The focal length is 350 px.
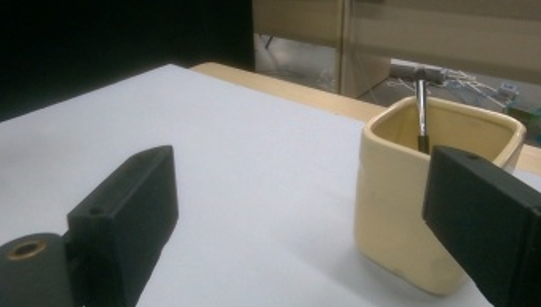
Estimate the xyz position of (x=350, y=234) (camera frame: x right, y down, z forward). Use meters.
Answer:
(0.068, 0.068, 0.298)

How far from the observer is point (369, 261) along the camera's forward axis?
27.4cm

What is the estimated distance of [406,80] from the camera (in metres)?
2.087

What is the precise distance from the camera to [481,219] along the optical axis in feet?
0.256

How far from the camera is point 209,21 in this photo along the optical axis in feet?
4.581

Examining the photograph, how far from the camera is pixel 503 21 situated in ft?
4.109

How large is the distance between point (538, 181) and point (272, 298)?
284mm

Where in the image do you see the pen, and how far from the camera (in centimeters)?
[420, 114], 25.3 centimeters

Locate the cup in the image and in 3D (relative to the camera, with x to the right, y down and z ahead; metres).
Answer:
(393, 203), at (0.079, 0.032, 0.225)

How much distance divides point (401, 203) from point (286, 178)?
159mm

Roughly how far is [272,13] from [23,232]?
5.691 ft

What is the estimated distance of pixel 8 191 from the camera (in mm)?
373

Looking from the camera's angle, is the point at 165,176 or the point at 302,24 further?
the point at 302,24

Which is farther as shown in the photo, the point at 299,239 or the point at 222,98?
the point at 222,98

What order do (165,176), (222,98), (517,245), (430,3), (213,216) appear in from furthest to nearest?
1. (430,3)
2. (222,98)
3. (213,216)
4. (165,176)
5. (517,245)

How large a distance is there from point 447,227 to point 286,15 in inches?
72.34

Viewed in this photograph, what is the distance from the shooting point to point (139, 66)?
3.792 feet

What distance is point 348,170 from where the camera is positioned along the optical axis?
1.213 feet

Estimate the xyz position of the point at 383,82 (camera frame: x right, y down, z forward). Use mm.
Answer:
(681, -428, 2075)
